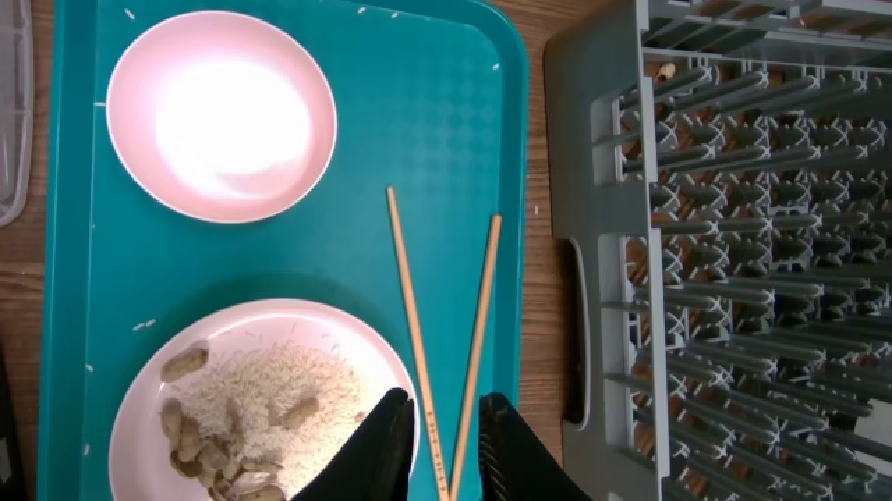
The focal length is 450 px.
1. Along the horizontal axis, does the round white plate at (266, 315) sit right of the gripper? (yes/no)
No.
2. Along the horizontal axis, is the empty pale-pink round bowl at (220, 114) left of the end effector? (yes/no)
Yes.
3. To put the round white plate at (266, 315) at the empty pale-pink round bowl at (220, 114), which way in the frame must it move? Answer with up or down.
Up.
